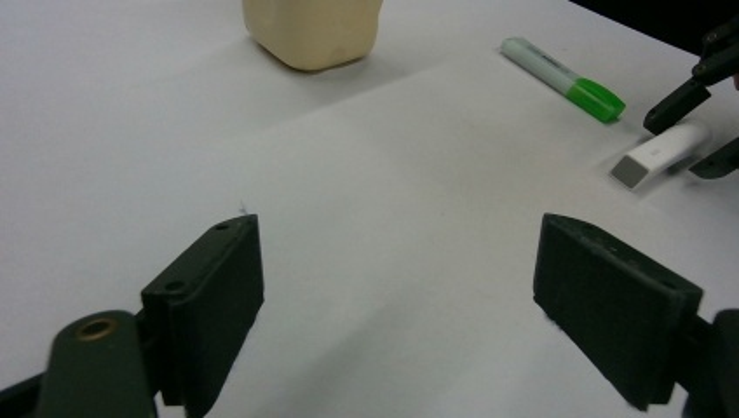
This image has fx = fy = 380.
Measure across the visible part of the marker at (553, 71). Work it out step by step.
True size ≈ 11.9 cm
Opposite edges: (506, 40), (618, 114)
Size in pixels = √((618 - 506)² + (114 - 40)²) = 134 px
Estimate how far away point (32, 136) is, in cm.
19.6
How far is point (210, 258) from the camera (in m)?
0.074
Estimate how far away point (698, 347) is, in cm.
6.2
